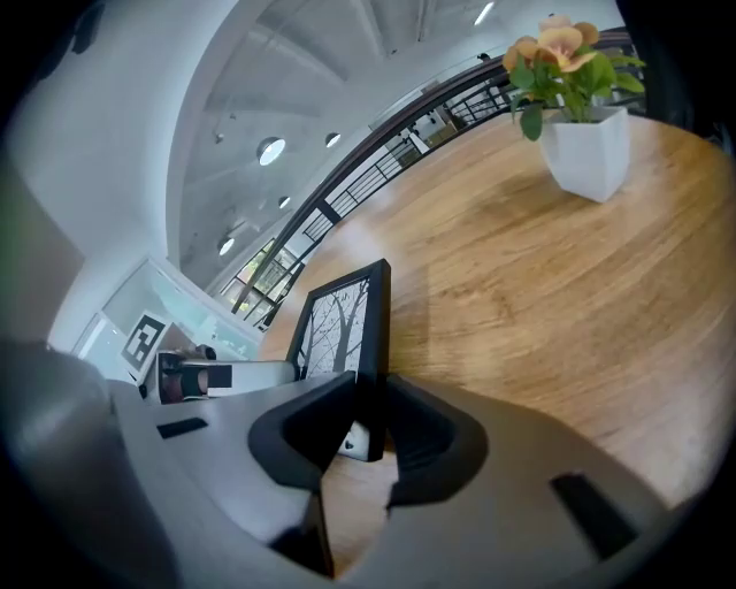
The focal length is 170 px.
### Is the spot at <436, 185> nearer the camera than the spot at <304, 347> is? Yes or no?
no

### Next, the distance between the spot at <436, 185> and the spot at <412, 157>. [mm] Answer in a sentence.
They're about 6214 mm apart.

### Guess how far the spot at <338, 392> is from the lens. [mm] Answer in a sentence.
I'd estimate 89 mm.

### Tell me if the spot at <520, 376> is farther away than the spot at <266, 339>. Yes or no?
no

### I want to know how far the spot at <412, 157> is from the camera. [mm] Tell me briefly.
About 4790 mm from the camera.

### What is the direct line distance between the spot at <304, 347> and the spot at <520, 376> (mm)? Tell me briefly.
About 160 mm, straight-line.

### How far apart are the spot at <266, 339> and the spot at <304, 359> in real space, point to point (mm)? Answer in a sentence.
The distance is about 379 mm.

